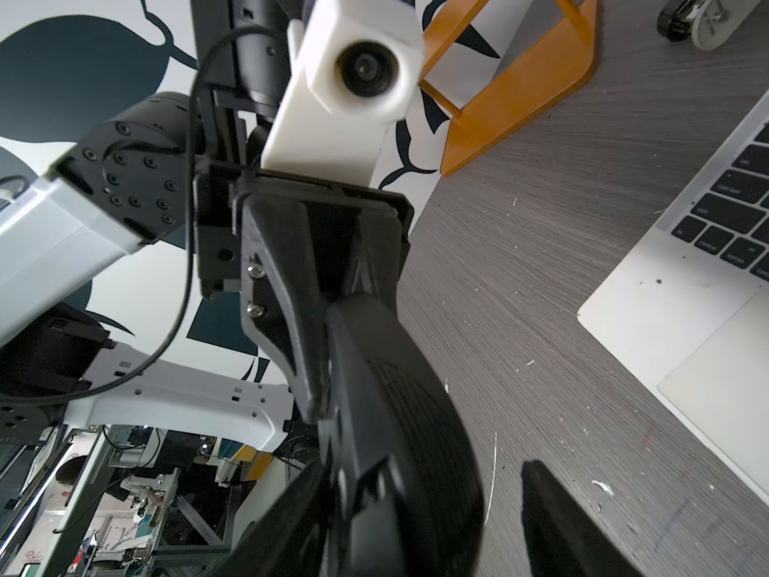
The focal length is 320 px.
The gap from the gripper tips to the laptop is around nine inches.
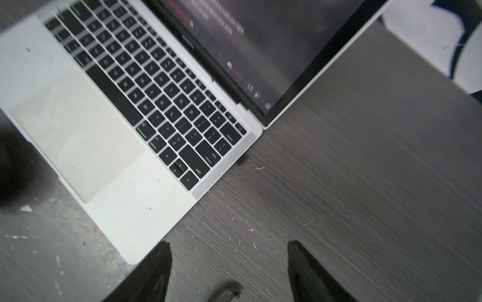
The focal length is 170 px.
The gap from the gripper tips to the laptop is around eight inches.
